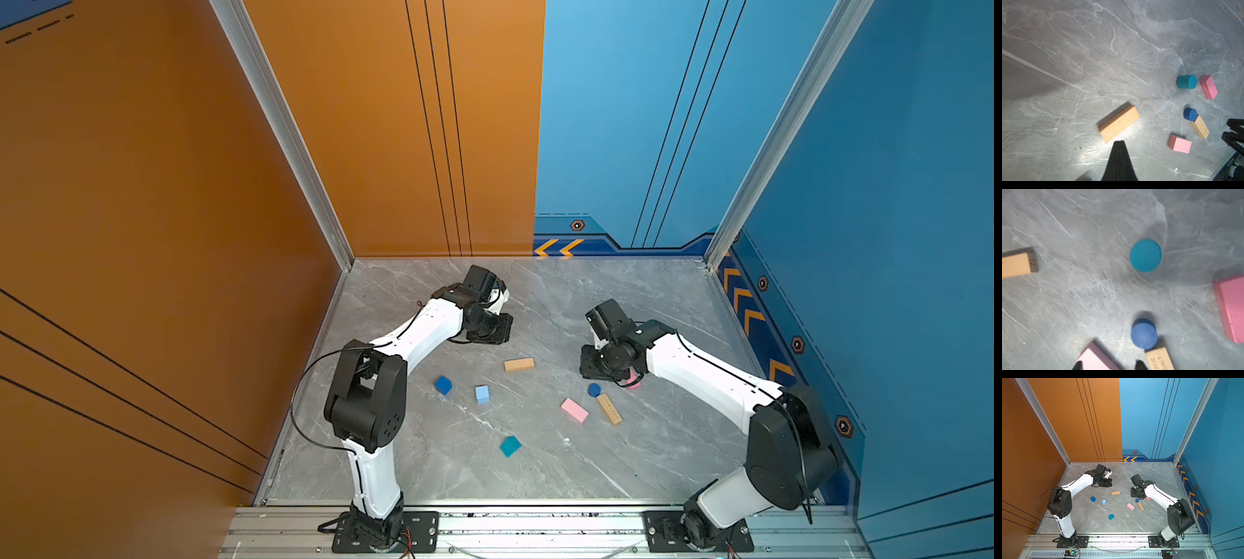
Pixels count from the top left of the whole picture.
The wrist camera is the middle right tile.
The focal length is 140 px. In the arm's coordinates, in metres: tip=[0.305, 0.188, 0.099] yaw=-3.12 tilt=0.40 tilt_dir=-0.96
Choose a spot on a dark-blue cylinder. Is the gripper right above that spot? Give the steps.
Dark-blue cylinder: pixel (1143, 333)
Where the gripper would land: (1124, 321)
Gap right in the picture ≈ 0.024 m
Gap up in the picture ≈ -0.008 m
Picture right, in the arm's axes = (cos(yaw), sin(yaw)) = (cos(-3.12), sin(-3.12)) = (-1.000, -0.022)
Picture up, in the arm's axes = (-sin(yaw), cos(yaw)) = (0.022, -1.000)
Move = gap right × picture right + gap up × picture up = 0.024 × (-1.000, -0.022) + (-0.008) × (0.022, -1.000) = (-0.024, 0.007) m
Goal = tip + move = (0.305, 0.188) + (-0.024, 0.007) = (0.281, 0.195) m
Length of the move = √((-0.024)² + 0.007²) = 0.025 m
Lined up (within 0.02 m)? 0.025 ≥ 0.02, so no
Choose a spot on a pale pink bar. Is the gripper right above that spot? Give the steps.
Pale pink bar: pixel (1101, 369)
Where the gripper would land: (1124, 321)
Gap right in the picture ≈ -0.026 m
Gap up in the picture ≈ -0.056 m
Picture right, in the arm's axes = (cos(yaw), sin(yaw)) = (cos(-3.12), sin(-3.12)) = (-1.000, -0.022)
Picture up, in the arm's axes = (-sin(yaw), cos(yaw)) = (0.022, -1.000)
Move = gap right × picture right + gap up × picture up = -0.026 × (-1.000, -0.022) + (-0.056) × (0.022, -1.000) = (0.025, 0.057) m
Goal = tip + move = (0.305, 0.188) + (0.025, 0.057) = (0.330, 0.245) m
Length of the move = √(0.025² + 0.057²) = 0.062 m
Lined up (within 0.02 m)? 0.062 ≥ 0.02, so no
